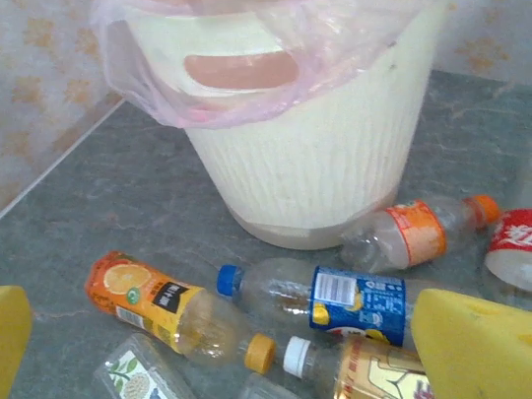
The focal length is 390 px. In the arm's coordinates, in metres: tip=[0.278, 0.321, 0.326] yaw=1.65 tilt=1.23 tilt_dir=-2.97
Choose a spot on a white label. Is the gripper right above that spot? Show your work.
White label: pixel (333, 290)
Going straight down, the gripper lands: below the picture
Error right in the picture ≈ 0.036 m
Error up in the picture ≈ 0.111 m
Picture right, in the arm's axes = (cos(yaw), sin(yaw)) = (cos(1.65), sin(1.65)) = (-0.079, 0.997)
Picture up, in the arm's axes = (-sin(yaw), cos(yaw)) = (-0.997, -0.079)
Move = error right × picture right + error up × picture up = 0.036 × (-0.079, 0.997) + 0.111 × (-0.997, -0.079) = (-0.114, 0.027) m
Goal = tip + move = (0.278, 0.321) + (-0.114, 0.027) = (0.164, 0.348) m
Length of the move = √((-0.114)² + 0.027²) = 0.117 m
Lined up (within 0.02 m)? 0.117 ≥ 0.02, so no
